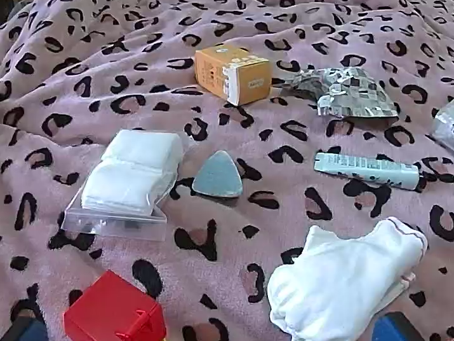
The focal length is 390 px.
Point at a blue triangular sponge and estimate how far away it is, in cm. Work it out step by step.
Pixel: (220, 176)
Edge pixels: (214, 198), (227, 153)
Apparent size = sqrt((227 - 214)^2 + (198 - 153)^2) = 47 px
True size: about 4.1 cm
Depth = focal length * true size / apparent size = 390 * 4.1 / 47 = 34.0 cm
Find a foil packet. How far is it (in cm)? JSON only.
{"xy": [350, 90], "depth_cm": 38.7}
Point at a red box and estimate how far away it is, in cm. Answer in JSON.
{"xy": [113, 329], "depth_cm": 23.9}
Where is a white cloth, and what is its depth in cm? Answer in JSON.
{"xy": [340, 294], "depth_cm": 24.5}
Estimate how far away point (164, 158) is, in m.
0.330
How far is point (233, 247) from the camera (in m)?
0.308
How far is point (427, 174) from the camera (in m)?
0.353
